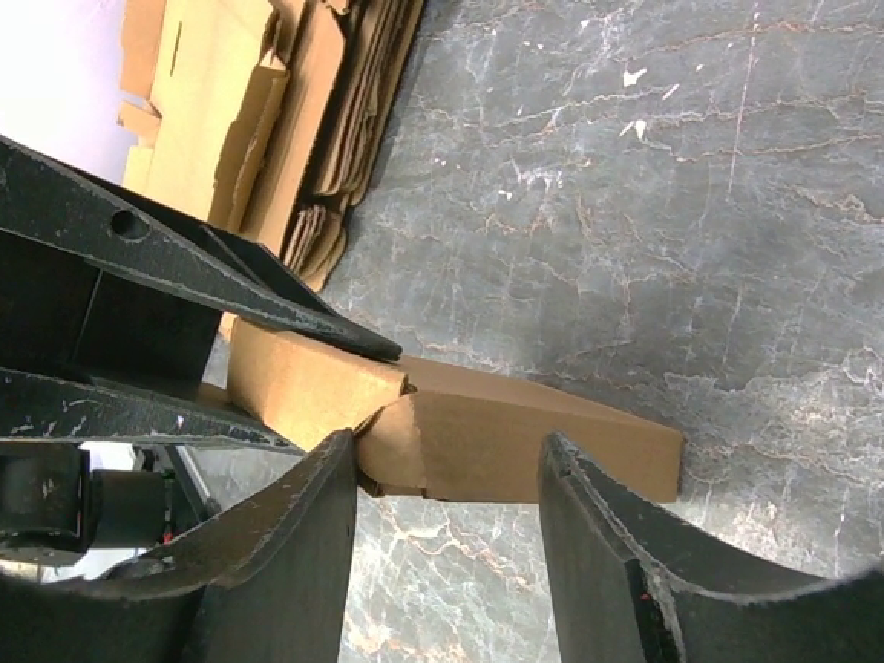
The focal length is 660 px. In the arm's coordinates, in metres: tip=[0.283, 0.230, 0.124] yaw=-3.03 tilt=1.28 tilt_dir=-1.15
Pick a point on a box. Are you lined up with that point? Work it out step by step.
Box: pixel (451, 424)
Spot straight below the gripper: (448, 443)
Error right in the picture ≈ -0.002 m
Error up in the picture ≈ 0.004 m
Picture right, in the arm's axes = (cos(yaw), sin(yaw)) = (cos(-3.03), sin(-3.03)) = (-0.994, -0.111)
Picture up, in the arm's axes = (-sin(yaw), cos(yaw)) = (0.111, -0.994)
Move = error right * picture right + error up * picture up = -0.002 * (-0.994, -0.111) + 0.004 * (0.111, -0.994) = (0.002, -0.004) m
New position = tip + move = (0.283, 0.230) + (0.002, -0.004) = (0.285, 0.226) m
Distance to move = sqrt(0.002^2 + (-0.004)^2) = 0.004 m
Lined up (within 0.02 m)? 0.004 < 0.02, so yes
